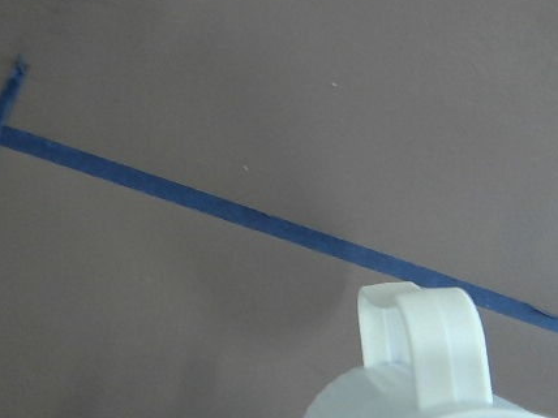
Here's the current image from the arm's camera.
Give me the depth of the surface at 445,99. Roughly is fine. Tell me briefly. That's 318 millimeters.
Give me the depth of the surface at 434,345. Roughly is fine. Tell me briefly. That's 146 millimeters.
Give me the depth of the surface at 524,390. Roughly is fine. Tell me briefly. That's 327 millimeters.
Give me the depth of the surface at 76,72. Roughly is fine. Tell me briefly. That's 291 millimeters.
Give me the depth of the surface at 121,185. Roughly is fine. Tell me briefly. That's 295 millimeters.
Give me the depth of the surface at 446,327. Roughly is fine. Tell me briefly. That's 148 millimeters.
